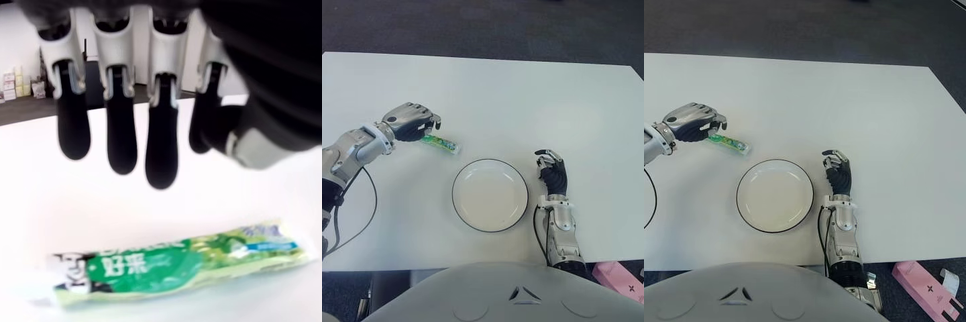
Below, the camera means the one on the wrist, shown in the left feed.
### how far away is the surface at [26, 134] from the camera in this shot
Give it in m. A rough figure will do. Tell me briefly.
About 0.4 m from the camera.

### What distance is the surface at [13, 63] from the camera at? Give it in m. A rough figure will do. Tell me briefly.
Depth: 5.3 m.

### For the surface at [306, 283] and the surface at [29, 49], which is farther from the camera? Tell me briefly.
The surface at [29, 49].

